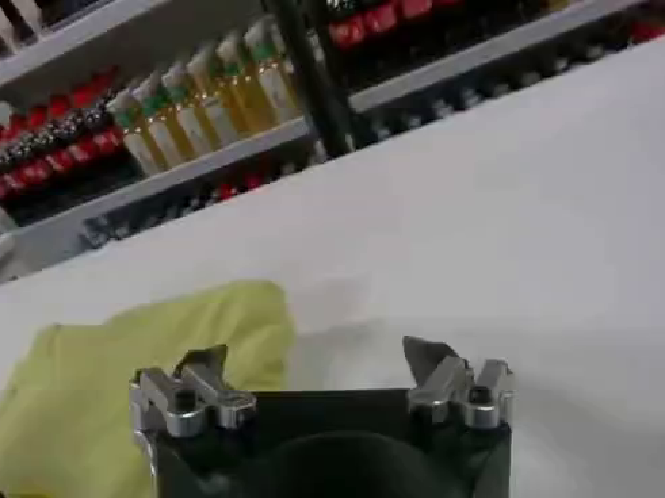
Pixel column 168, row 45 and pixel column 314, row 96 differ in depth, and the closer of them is pixel column 314, row 96.
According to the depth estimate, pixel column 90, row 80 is 1274 mm from the camera.
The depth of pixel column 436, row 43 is 966 mm.
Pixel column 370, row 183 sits 461 mm from the camera.
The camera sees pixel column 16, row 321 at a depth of 505 mm.
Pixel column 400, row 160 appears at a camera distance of 481 mm.
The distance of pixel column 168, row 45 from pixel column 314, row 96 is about 592 mm.
